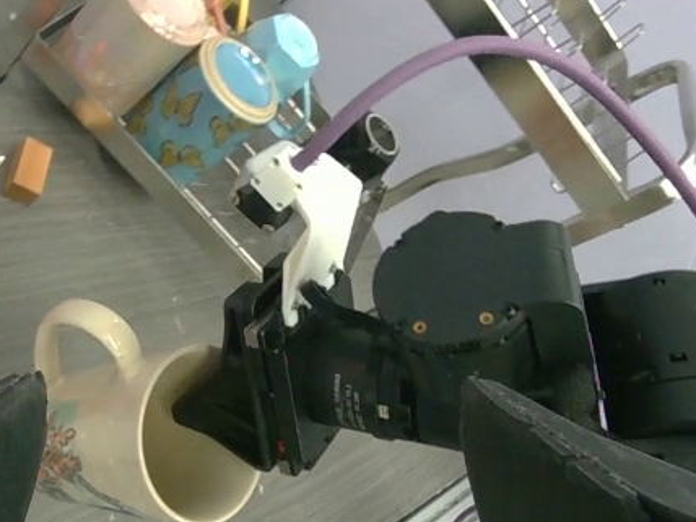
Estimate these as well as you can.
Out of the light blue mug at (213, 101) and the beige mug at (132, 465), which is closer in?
the beige mug
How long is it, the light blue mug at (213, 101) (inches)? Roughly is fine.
5 inches
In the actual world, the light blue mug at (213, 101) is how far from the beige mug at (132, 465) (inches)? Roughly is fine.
13 inches
